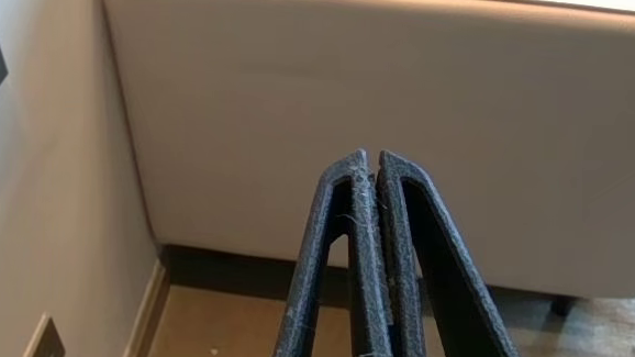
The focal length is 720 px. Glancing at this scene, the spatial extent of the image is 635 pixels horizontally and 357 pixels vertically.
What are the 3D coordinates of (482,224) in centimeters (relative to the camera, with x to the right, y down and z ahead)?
(25.2, 7.2, 110.2)

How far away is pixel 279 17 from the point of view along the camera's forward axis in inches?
34.71

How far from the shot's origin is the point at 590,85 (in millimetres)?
895

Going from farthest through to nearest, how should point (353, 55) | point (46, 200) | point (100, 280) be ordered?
point (100, 280), point (353, 55), point (46, 200)

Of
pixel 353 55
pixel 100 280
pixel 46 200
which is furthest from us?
pixel 100 280

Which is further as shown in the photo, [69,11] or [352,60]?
[352,60]

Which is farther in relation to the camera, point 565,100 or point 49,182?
point 565,100

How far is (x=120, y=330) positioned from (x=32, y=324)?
340 mm

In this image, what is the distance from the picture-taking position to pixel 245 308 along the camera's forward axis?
1.326 m

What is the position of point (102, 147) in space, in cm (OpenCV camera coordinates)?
(-28.8, -4.0, 96.3)

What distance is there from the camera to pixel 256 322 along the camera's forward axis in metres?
1.307

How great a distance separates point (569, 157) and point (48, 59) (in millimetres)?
672

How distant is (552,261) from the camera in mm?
1147

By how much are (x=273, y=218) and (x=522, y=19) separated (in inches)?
19.63

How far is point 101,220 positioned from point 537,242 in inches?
25.72

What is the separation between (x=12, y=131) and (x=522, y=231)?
74.4 centimetres

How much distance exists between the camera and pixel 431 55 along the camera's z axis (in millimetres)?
894

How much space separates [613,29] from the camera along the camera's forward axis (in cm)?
84.2

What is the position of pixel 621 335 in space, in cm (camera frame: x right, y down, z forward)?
(55.7, 29.0, 131.0)

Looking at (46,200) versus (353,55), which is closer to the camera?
(46,200)

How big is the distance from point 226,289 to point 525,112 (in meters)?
0.677

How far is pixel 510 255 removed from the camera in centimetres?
114.6

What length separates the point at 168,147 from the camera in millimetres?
1065
